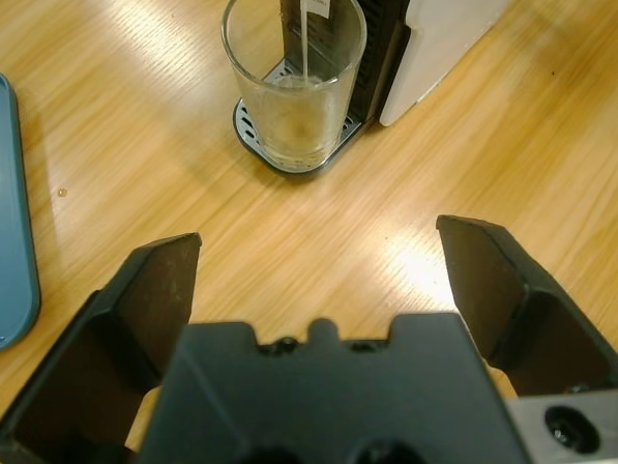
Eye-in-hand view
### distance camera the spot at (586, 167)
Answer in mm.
About 269 millimetres

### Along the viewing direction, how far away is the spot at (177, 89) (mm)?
About 276 millimetres

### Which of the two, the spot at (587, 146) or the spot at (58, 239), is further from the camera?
The spot at (587, 146)

